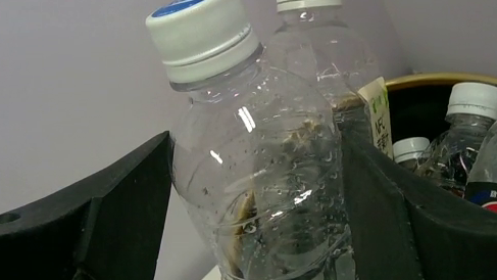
[INFO] the blue-capped bottle located at (260, 170) fingertip range: 2.3 cm
